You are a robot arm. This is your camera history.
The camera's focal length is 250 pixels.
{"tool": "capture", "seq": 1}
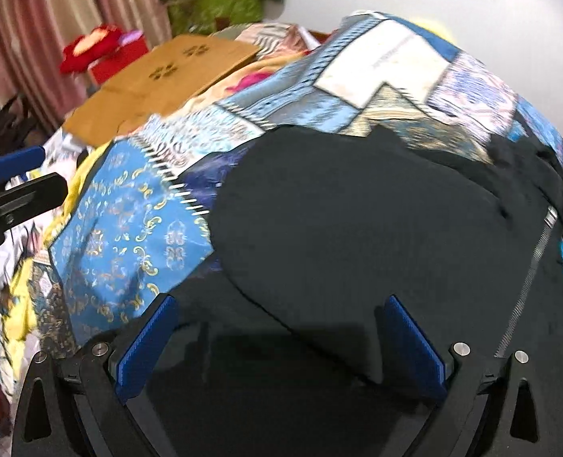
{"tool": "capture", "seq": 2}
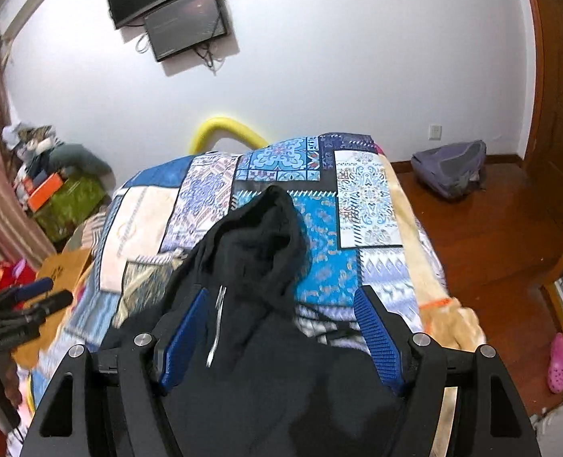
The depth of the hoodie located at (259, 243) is 38.5 centimetres.
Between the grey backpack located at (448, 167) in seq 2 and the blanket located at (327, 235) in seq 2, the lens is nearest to the blanket.
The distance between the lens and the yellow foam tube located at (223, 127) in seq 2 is 123.2 centimetres.
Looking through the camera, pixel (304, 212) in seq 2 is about 51.6 centimetres away.
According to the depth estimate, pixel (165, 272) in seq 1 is 18.2 centimetres from the camera.
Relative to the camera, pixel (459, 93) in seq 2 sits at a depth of 101.3 centimetres.
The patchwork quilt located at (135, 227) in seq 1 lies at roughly 18.7 centimetres from the camera.
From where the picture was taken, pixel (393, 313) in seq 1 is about 9.7 centimetres away.
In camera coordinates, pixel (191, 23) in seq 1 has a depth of 97.6 centimetres.
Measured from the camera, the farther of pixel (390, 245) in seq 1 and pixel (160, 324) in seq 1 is pixel (390, 245) in seq 1.
